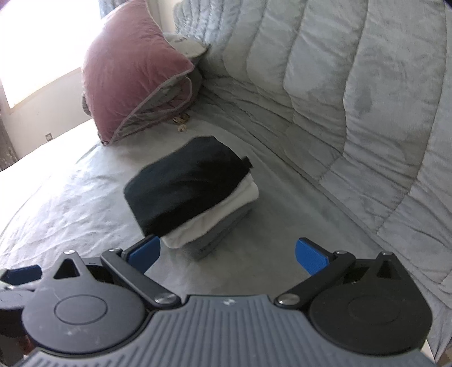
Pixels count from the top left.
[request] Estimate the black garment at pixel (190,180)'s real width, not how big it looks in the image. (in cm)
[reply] 17 centimetres
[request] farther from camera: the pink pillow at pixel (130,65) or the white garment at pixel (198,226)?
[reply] the pink pillow
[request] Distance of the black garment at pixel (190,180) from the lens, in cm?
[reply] 29 centimetres
